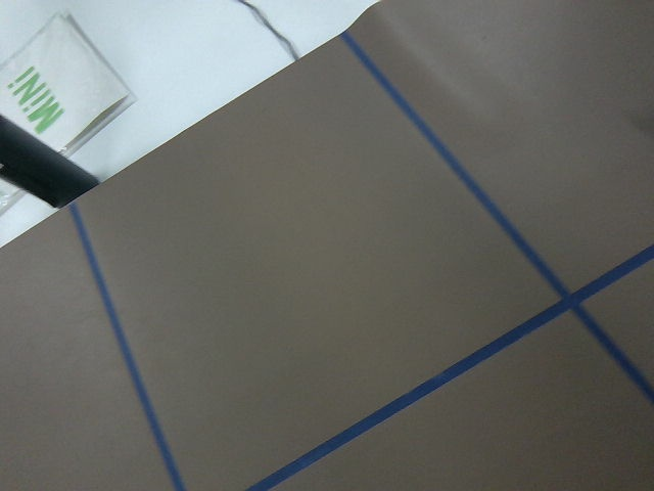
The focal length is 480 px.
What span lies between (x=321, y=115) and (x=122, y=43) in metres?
0.48

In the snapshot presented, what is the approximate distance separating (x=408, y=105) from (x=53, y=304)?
46.1 cm

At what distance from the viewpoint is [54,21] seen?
876mm

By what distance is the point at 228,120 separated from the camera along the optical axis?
57.4 centimetres

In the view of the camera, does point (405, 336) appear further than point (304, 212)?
No

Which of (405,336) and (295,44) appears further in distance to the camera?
(295,44)

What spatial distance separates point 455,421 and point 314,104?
1.209 feet

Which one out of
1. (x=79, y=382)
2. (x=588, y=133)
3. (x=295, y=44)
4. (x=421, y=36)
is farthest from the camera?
(x=295, y=44)

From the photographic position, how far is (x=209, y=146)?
0.57 m

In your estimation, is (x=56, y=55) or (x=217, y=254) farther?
(x=56, y=55)

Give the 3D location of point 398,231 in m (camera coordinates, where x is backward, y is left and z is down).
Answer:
(-0.476, -0.071, -0.017)

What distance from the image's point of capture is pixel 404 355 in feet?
1.43

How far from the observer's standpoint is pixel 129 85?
78.0cm

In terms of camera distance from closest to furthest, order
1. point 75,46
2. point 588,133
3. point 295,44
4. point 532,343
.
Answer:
point 532,343, point 588,133, point 295,44, point 75,46

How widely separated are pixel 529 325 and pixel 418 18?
37.1 cm

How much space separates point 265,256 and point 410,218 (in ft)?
0.51

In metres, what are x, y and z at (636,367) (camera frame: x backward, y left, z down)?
(-0.388, -0.253, 0.098)

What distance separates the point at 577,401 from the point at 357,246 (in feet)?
0.78

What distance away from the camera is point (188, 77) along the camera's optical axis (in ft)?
2.48

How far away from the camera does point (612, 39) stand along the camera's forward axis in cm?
48.9

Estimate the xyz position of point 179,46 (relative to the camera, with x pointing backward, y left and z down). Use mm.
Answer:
(-783, 244, -333)

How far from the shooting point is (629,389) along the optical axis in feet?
1.26

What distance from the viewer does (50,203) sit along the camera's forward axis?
65.7cm
